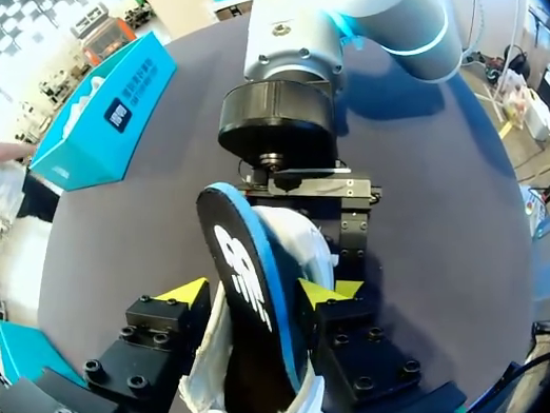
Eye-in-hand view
Operator: Does pixel (340,30) appear closer to the camera than pixel (90,202) in this picture?
a: Yes
b: No
Robot: a
Operator: So how far is pixel (319,223) from pixel (97,352)?
a: 9.5 centimetres
b: 39.1 centimetres
c: 19.3 centimetres
d: 79.2 centimetres
Robot: b
Operator: distance camera pixel (392,122)
a: 63.3 centimetres
b: 24.8 centimetres
c: 39.7 centimetres
Robot: b
Operator: Does pixel (129,263) lie farther from the camera than pixel (319,223)?
a: Yes
b: No
Robot: a
